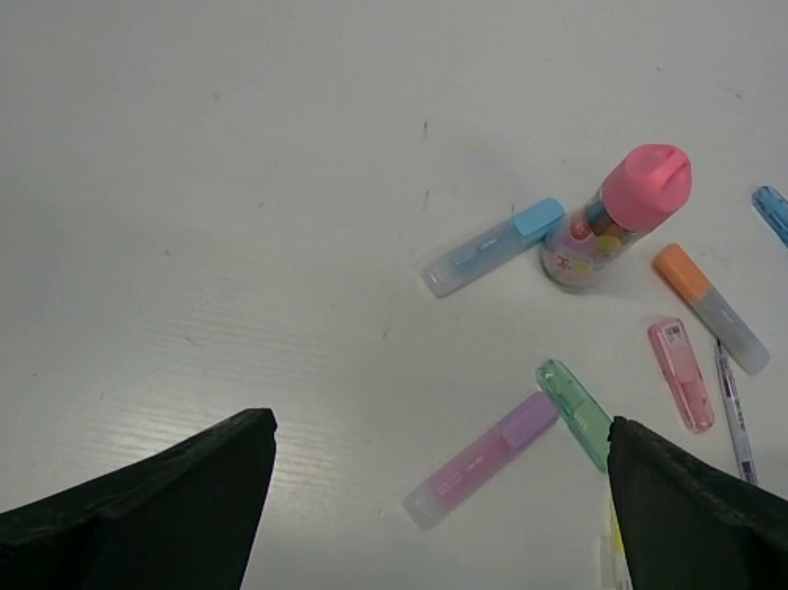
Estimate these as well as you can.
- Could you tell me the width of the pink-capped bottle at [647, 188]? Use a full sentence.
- The pink-capped bottle at [647, 188] is approximately 3.5 centimetres in width.
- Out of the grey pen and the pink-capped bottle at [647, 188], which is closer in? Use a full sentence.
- Of the grey pen and the pink-capped bottle at [647, 188], the camera is closer to the pink-capped bottle.
